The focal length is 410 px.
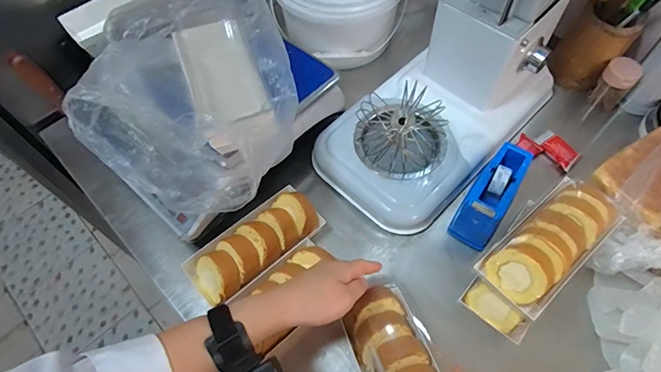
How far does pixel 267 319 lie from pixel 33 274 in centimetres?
136.8

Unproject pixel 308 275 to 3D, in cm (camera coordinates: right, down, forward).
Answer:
(-2.2, 9.2, 42.5)

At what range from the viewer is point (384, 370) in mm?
472

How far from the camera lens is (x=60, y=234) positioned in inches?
57.07

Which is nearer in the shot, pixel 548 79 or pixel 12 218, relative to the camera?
pixel 548 79

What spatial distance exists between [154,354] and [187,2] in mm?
447

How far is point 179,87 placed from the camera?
51.9 centimetres

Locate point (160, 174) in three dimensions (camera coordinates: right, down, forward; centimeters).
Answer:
(-20.9, -1.4, 50.8)

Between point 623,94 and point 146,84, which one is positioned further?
point 623,94

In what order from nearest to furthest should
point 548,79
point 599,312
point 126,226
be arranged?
point 599,312
point 126,226
point 548,79

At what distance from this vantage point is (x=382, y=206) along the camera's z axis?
1.997ft

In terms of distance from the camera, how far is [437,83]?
707 mm

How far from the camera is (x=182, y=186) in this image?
50.3cm

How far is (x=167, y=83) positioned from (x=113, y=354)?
321mm

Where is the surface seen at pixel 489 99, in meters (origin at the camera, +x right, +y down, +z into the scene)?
(0.257, -0.139, 0.668)

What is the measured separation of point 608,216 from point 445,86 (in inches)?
12.85

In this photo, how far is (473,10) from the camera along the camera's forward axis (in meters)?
0.57

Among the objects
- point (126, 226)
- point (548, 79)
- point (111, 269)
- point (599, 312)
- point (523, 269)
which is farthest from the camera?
point (111, 269)

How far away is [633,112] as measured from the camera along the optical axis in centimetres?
69.4

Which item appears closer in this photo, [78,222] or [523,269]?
[523,269]

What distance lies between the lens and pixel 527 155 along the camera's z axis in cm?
56.5

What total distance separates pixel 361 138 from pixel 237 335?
364mm

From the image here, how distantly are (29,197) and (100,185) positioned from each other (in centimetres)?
111.9
